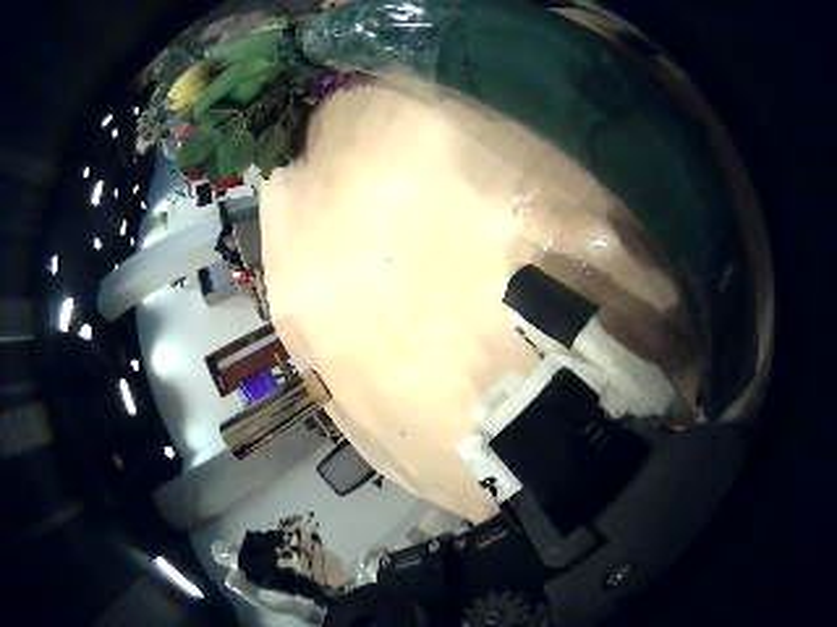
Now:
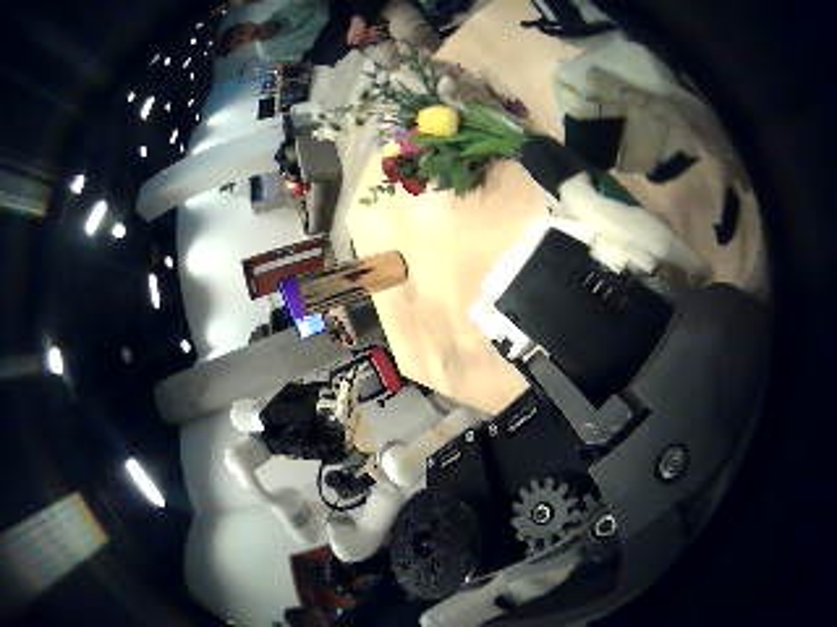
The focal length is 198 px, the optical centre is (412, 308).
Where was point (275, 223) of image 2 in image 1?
[230, 312]
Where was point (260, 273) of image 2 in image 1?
[224, 367]
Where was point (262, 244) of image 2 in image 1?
[222, 336]
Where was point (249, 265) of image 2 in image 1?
[212, 361]
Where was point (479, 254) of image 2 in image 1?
[373, 401]
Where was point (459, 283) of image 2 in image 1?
[371, 420]
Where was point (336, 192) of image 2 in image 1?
hidden
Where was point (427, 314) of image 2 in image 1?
[363, 435]
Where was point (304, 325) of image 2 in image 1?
hidden
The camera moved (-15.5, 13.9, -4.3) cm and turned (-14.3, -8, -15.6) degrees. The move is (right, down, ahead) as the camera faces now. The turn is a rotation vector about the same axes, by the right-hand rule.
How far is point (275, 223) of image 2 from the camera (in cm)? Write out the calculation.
In image 1: (230, 312)
Lens distortion: too large to triangulate
Depth: about 348.3 cm
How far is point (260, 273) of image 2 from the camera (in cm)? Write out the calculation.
In image 1: (224, 367)
Lens distortion: too large to triangulate
Depth: about 339.0 cm
